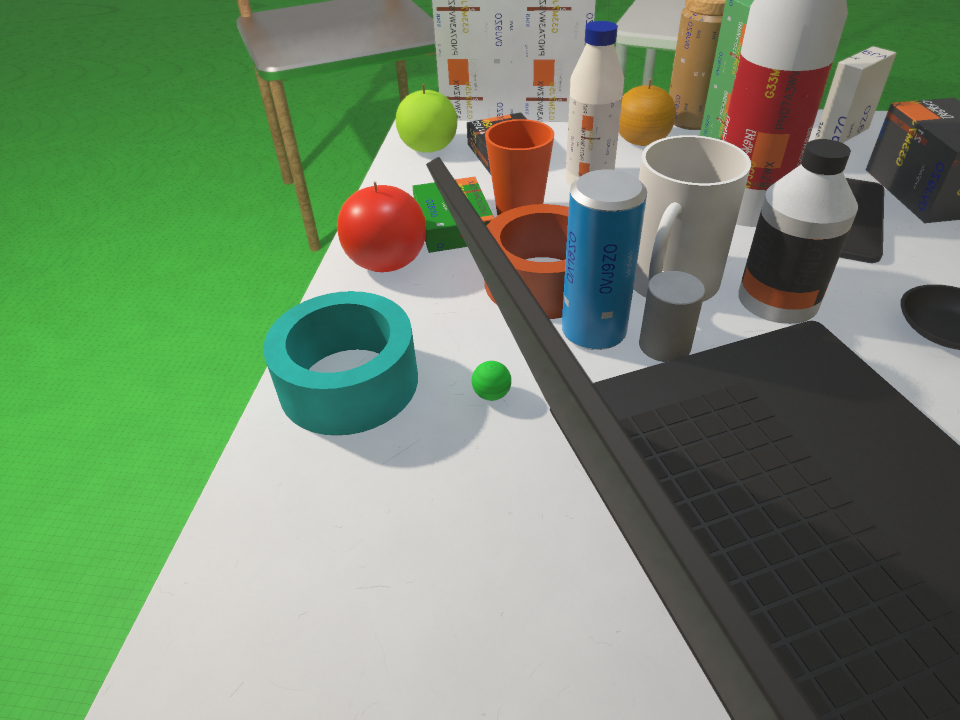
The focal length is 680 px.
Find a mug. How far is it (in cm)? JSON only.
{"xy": [690, 208], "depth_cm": 52.2}
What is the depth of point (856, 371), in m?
0.504
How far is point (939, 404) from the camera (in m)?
0.494
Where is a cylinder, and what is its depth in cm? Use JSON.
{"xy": [671, 315], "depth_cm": 50.3}
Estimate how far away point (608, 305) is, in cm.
51.3
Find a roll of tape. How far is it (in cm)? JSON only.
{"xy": [348, 390], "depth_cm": 46.4}
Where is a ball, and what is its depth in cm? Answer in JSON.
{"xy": [491, 380], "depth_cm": 49.2}
